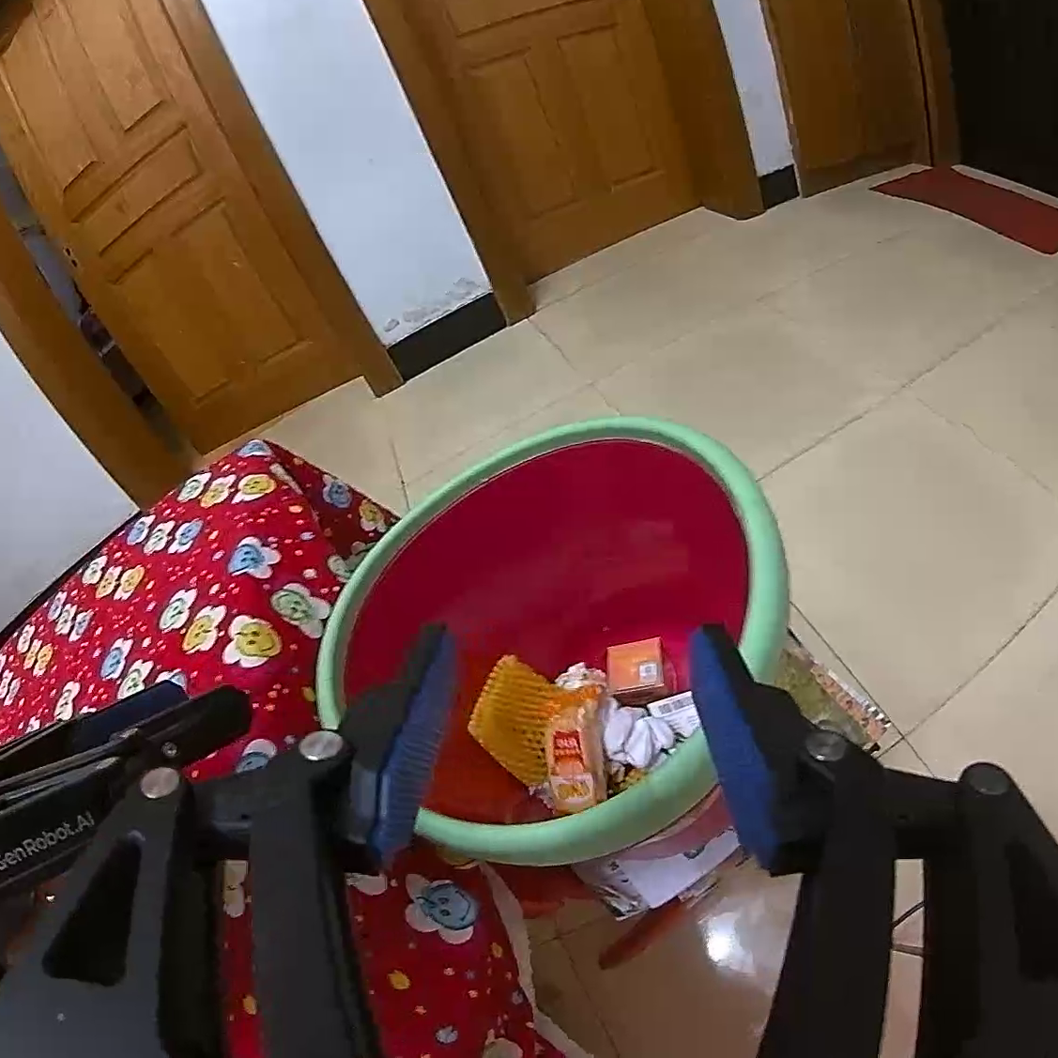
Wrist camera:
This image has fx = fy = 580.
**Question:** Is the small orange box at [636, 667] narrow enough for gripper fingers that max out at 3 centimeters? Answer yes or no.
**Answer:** no

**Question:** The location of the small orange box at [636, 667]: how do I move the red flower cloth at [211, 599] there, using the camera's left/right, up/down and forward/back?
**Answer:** right: 27.8 centimeters, down: 7.0 centimeters and forward: 12.7 centimeters

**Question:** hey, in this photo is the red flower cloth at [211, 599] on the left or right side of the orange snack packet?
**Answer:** left

